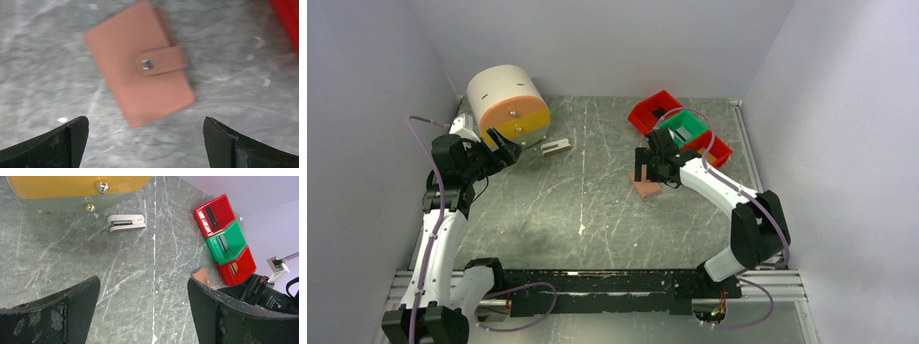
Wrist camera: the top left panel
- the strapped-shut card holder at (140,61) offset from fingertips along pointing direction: 6.5 cm
